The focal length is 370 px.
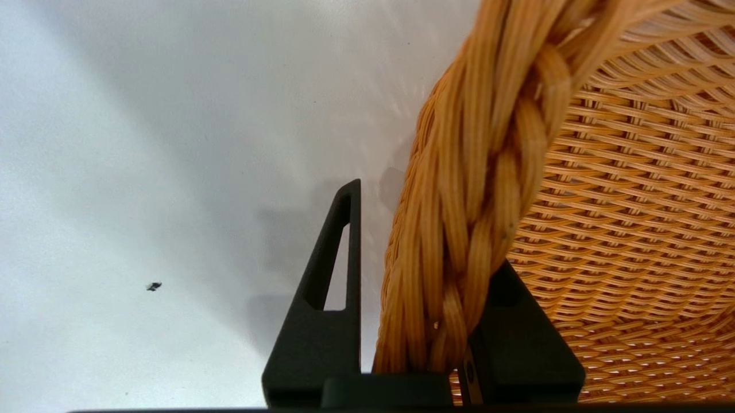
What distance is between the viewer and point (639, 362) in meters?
0.16

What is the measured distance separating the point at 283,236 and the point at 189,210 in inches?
1.35

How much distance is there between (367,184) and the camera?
0.460 ft

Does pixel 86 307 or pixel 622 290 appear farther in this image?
pixel 622 290

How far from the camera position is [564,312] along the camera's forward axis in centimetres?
16.5

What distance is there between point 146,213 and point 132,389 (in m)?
0.09

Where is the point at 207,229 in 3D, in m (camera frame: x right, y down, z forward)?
(-0.060, 0.007, 0.134)

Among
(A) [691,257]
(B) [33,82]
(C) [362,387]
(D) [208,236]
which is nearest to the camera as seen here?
(C) [362,387]

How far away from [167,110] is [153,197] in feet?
0.10

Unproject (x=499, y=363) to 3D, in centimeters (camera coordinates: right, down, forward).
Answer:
(2.3, 2.7, 6.6)

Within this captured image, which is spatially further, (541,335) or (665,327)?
(665,327)

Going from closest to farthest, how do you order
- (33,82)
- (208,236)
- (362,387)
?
1. (362,387)
2. (33,82)
3. (208,236)

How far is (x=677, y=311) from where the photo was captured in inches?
6.67

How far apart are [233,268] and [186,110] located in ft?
0.20

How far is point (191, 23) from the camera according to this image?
0.335 ft

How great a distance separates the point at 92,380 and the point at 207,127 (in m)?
0.13

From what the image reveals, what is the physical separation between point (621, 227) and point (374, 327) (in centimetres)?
11.4

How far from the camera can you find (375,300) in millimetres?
171

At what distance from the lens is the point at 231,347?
0.542 ft

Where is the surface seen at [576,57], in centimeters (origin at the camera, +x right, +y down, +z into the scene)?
(3.5, -2.6, 6.2)

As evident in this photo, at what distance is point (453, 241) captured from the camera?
66 millimetres

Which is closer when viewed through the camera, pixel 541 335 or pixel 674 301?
pixel 541 335

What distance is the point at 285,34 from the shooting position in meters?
0.11
